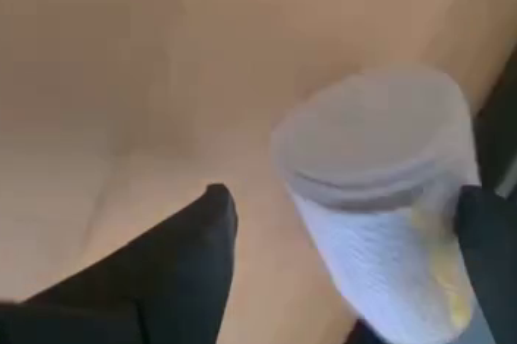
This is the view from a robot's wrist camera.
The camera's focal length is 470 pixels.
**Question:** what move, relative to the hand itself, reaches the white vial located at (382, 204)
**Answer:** 8 mm to the right / 7 mm up / 9 mm back.

